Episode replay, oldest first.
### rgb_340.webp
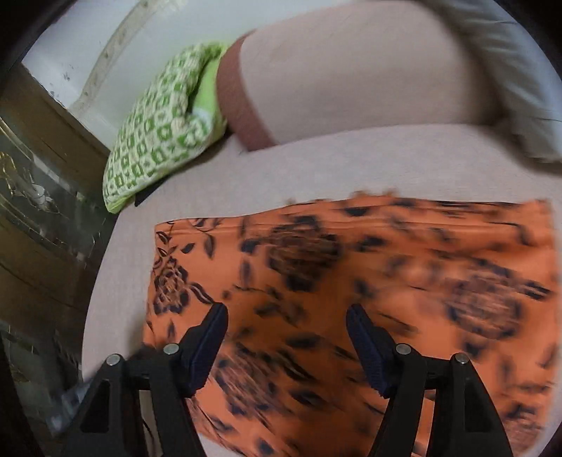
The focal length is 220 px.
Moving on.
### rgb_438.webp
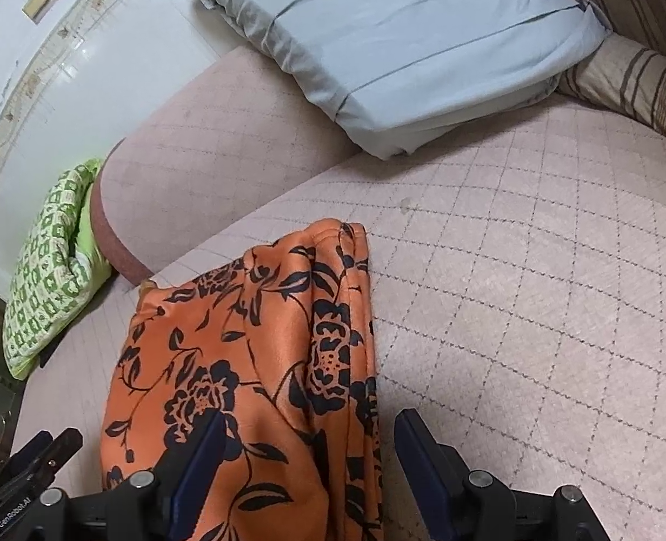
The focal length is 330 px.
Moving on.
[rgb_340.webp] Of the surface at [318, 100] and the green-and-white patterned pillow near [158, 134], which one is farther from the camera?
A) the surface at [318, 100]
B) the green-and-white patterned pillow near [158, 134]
B
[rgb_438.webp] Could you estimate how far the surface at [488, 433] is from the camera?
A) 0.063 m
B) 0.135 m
B
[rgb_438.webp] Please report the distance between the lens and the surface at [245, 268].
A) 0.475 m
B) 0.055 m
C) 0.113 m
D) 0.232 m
D
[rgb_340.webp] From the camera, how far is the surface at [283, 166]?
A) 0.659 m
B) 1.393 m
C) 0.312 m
C
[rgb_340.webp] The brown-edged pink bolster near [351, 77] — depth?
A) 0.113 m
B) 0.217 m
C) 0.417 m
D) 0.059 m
B
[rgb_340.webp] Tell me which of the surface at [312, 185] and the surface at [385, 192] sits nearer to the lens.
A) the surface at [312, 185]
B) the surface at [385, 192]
B
